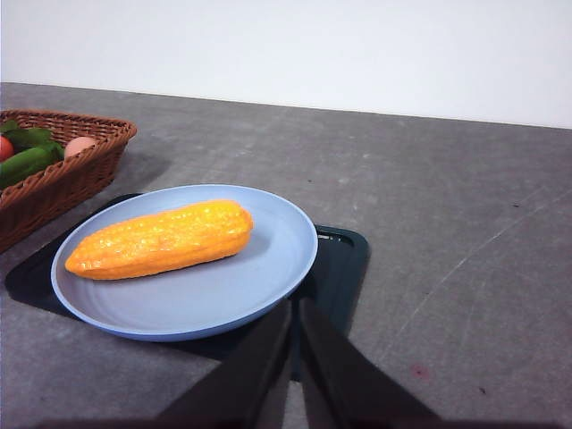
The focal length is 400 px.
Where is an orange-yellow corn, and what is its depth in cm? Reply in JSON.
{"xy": [162, 238], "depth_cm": 30.0}
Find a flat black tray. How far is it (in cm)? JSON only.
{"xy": [344, 259], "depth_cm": 34.3}
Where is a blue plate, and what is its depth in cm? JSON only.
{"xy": [269, 269], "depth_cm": 32.3}
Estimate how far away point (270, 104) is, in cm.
72.2
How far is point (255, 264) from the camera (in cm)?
33.1
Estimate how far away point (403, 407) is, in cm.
6.7
